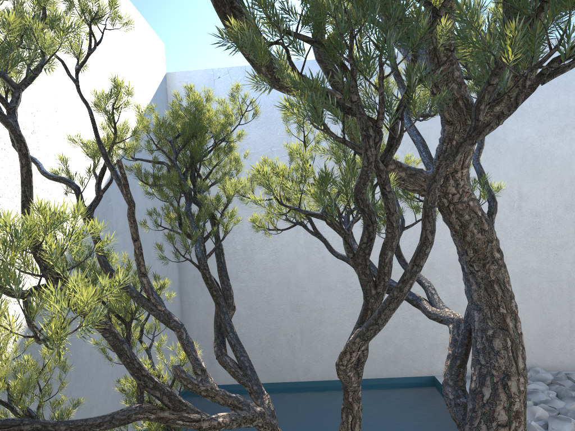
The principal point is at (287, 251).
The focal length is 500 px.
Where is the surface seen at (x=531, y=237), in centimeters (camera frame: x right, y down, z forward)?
(203, -12, 414)

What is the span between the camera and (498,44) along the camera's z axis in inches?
27.3

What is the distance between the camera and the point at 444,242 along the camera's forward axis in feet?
13.7

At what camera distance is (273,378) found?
14.1ft

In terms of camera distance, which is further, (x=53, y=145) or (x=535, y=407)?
(x=535, y=407)

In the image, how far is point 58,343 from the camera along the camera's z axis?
585 mm

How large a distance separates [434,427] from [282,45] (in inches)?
116

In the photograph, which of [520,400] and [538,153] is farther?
[538,153]

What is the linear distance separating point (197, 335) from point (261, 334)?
0.56 m

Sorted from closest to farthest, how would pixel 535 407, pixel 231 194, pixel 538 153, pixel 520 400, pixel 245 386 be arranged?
pixel 520 400, pixel 245 386, pixel 231 194, pixel 535 407, pixel 538 153

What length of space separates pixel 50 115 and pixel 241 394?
269 cm

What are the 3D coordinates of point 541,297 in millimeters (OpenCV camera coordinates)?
(2115, 380, 4135)

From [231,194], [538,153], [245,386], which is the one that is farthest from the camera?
[538,153]

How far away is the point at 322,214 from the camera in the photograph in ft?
3.38

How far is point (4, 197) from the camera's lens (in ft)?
6.60

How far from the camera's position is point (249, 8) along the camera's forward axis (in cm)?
82

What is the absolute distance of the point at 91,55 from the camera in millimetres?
2890

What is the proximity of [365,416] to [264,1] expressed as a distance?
3.17 metres

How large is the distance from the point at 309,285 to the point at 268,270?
0.37 metres

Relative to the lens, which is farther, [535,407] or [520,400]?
[535,407]

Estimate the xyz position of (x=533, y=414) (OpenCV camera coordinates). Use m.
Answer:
(1.53, 1.01, 3.08)

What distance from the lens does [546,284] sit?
413cm

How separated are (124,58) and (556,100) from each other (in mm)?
3414
